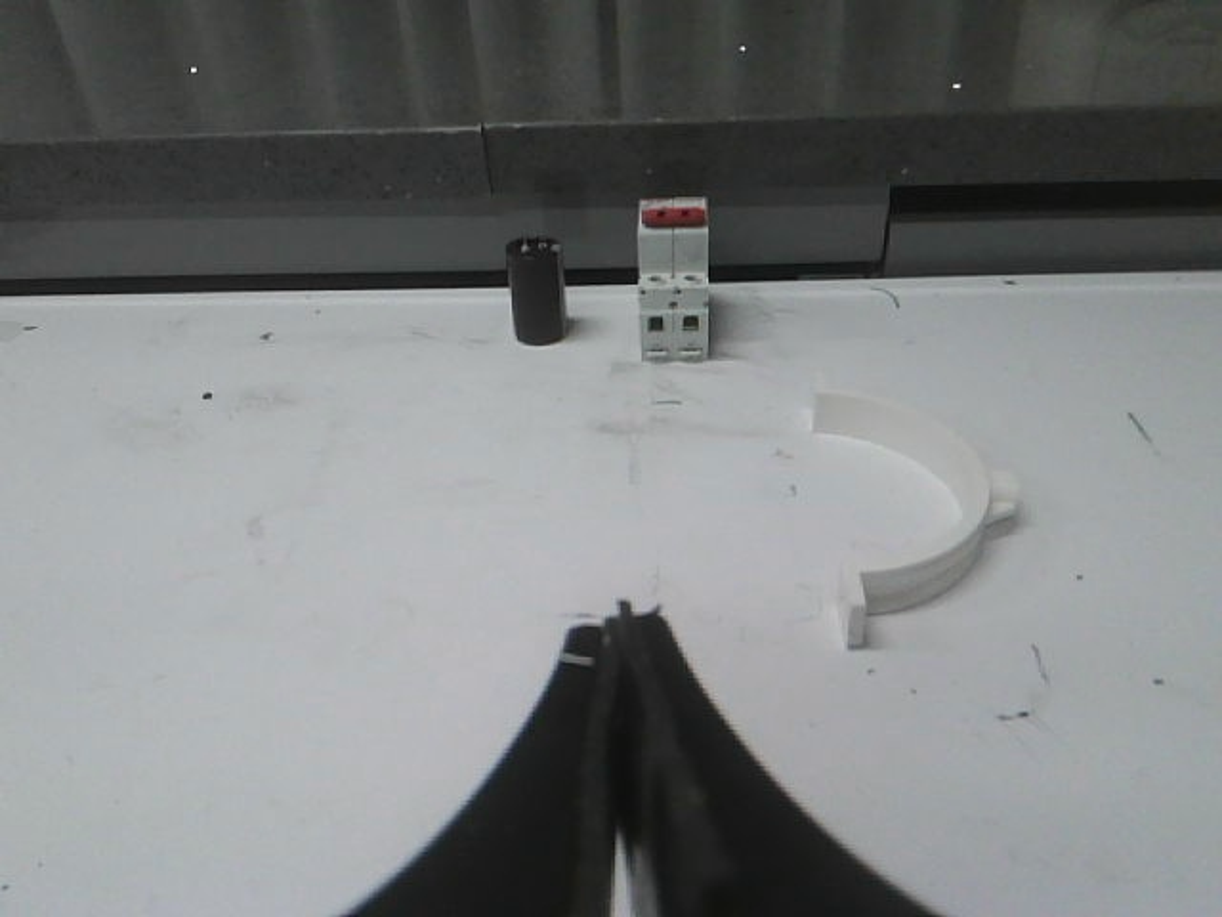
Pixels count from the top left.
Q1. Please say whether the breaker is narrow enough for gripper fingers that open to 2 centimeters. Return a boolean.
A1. false

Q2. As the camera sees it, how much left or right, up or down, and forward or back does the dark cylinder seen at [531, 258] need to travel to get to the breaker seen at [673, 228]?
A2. right 7 centimeters / up 1 centimeter / back 2 centimeters

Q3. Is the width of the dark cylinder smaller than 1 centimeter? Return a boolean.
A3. false

